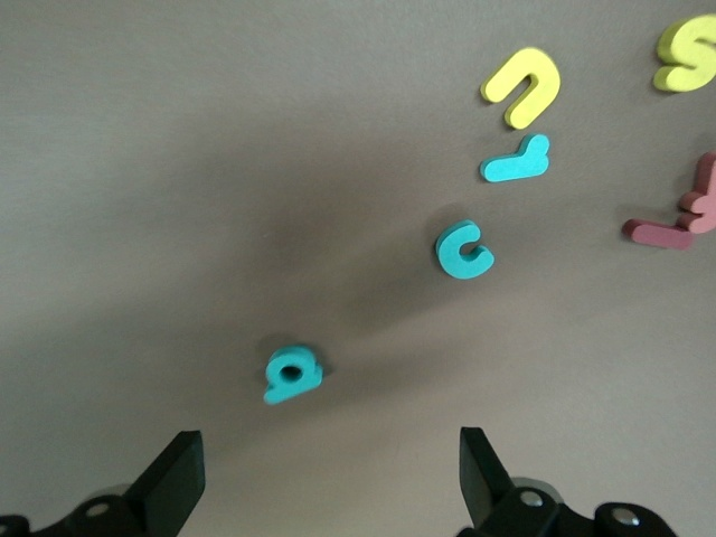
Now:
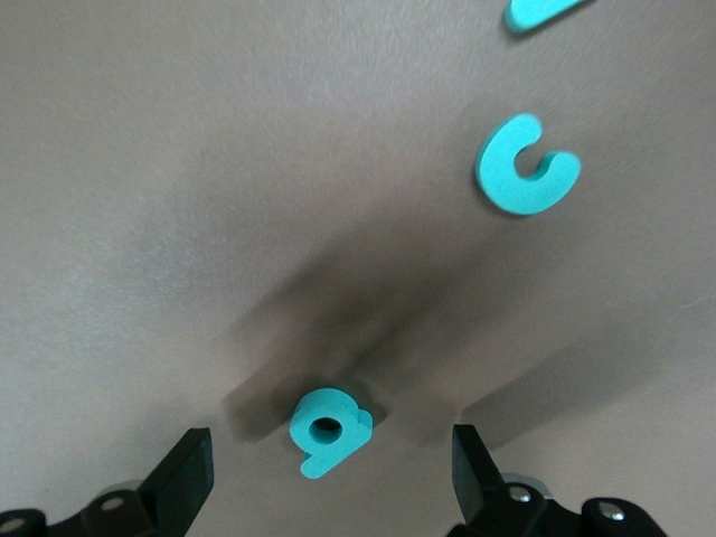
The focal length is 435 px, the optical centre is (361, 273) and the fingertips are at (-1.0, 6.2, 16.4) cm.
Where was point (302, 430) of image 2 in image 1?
[274, 371]
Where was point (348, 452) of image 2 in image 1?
[302, 390]
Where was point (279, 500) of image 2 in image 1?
[238, 414]
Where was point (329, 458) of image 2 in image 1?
[287, 392]
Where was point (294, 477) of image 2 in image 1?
[256, 400]
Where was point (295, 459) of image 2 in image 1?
[260, 388]
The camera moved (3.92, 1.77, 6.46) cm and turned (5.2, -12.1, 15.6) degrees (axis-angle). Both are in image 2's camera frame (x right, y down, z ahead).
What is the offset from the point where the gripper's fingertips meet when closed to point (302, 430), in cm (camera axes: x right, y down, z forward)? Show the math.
Match in image 1: (274, 371)
Lens distortion: small
Without the rotation = (274, 371) rotated by (-5.2, 12.1, -15.6) degrees = (400, 419)
Shift in x = 400 − 302 = 98 px
Pixels from centre = 400 − 361 = 39 px
Depth = (focal length × move right − pixels from centre × move ahead) ÷ shift = (435 × 3.92 − 39 × 6.46) ÷ 98 = (1705.2 − 251.94) ÷ 98 = 1453.26 ÷ 98 = 14.8 cm
Right of the camera = (x − centre x) × depth ÷ focal length = (302 − 361) × 14.8 ÷ 435 = -2.0 cm
Down from the camera = (y − centre y) × depth ÷ focal length = (430 − 273) × 14.8 ÷ 435 = 5.3 cm
Offset = (right, down, depth) − fingertips = (-2.0, 5.3, 14.8) − (-1.0, 6.2, 16.4) = (-1.0, -0.9, -1.6) cm
Between the fingers? yes
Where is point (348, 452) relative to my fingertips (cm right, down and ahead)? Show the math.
Match in image 1: (302, 390)
Lens distortion: small
Without the rotation = (302, 390) rotated by (-5.2, 12.1, -15.6) degrees = (433, 433)
Shift in x = 433 − 348 = 85 px
Pixels from centre = 433 − 361 = 72 px
Depth = (focal length × move right − pixels from centre × move ahead) ÷ shift = (435 × 3.92 − 72 × 6.46) ÷ 85 = (1705.2 − 465.12) ÷ 85 = 1240.08 ÷ 85 = 14.6 cm
Right of the camera = (x − centre x) × depth ÷ focal length = (348 − 361) × 14.6 ÷ 435 = -0.4 cm
Down from the camera = (y − centre y) × depth ÷ focal length = (452 − 273) × 14.6 ÷ 435 = 6.0 cm
Offset = (right, down, depth) − fingertips = (-0.4, 6.0, 14.6) − (-1.0, 6.2, 16.4) = (0.6, -0.2, -1.8) cm
Between the fingers? yes
